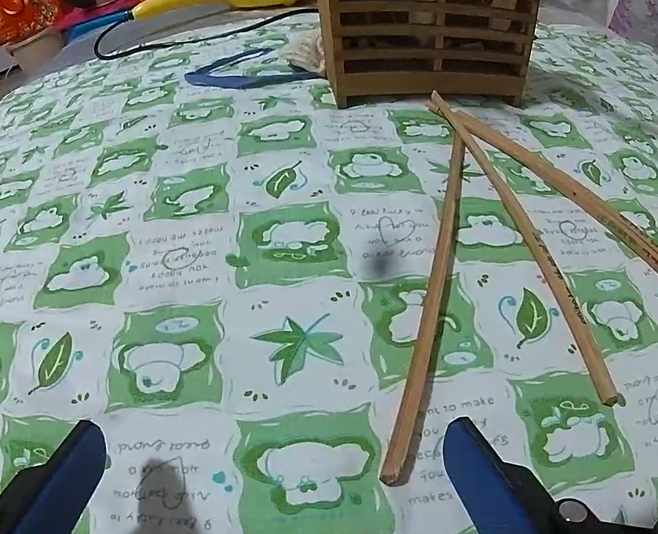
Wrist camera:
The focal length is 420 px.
**Question:** Give the depth of the surface at (532,494) relative to the camera.
**Answer:** About 7.4 cm.

**Question:** depth of the surface at (215,504)
**Answer:** About 10.6 cm.

**Question:** What depth does the camera see the surface at (541,190) at?
**Answer:** About 20.6 cm.

**Question:** In the actual world, the surface at (50,229) is how far from the surface at (343,325)?
**Answer:** About 16.9 cm.

**Question:** how far the surface at (323,438) from the surface at (532,494)
**Answer:** About 6.7 cm.

**Question:** I'm wondering how far the surface at (609,212) is from the surface at (215,504).
**Answer:** About 23.2 cm.

**Question:** Say which is more distant from the camera: the surface at (50,229) or the surface at (323,438).
**Answer:** The surface at (50,229).

